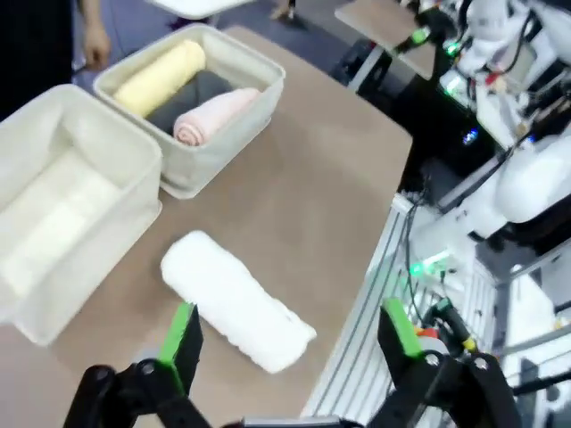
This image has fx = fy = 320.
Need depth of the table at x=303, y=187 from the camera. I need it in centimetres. 58.8
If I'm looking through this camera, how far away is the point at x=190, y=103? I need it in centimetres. 47.8
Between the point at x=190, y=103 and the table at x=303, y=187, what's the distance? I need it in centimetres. 24.9
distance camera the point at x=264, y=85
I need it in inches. 22.5
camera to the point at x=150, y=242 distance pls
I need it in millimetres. 433
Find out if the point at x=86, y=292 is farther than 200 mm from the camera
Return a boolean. True
